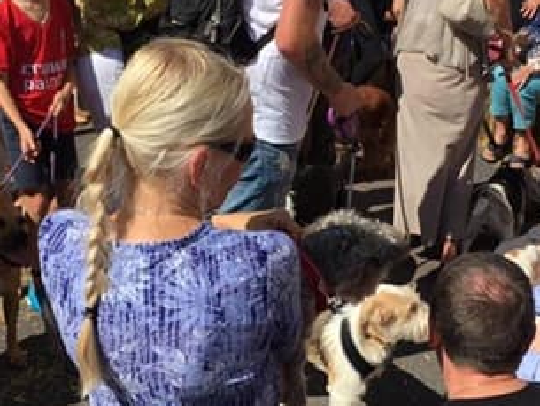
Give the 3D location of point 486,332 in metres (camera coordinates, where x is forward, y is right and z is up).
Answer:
(2.46, 0.58, -0.34)

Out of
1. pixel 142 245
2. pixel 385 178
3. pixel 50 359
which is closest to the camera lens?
pixel 142 245

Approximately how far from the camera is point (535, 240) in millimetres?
4826

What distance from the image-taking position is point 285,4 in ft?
11.9

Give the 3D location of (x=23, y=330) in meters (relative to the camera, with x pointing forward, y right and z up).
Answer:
(4.95, -1.30, -0.67)

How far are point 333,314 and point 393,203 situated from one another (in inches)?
81.7

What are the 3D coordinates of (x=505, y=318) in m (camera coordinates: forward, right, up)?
(2.50, 0.64, -0.31)

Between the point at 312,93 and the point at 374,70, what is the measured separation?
1713 millimetres

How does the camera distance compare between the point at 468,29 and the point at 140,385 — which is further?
the point at 468,29

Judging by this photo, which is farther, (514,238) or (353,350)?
(514,238)

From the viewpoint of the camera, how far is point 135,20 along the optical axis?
4.80 m

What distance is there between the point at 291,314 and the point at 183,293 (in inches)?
10.4

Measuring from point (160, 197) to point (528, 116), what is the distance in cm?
526

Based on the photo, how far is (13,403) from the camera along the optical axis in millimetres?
4350

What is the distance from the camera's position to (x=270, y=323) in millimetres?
2035

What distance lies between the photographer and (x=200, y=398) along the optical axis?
204 cm

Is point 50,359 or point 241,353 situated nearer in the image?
point 241,353

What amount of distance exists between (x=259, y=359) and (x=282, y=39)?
186cm

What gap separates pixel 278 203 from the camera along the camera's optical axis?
13.4 feet

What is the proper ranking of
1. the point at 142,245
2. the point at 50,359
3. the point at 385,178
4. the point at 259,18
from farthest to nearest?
the point at 385,178, the point at 50,359, the point at 259,18, the point at 142,245

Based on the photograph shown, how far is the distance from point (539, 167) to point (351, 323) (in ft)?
9.97

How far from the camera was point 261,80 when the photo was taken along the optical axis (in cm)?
385

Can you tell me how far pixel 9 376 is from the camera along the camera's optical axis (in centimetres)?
455
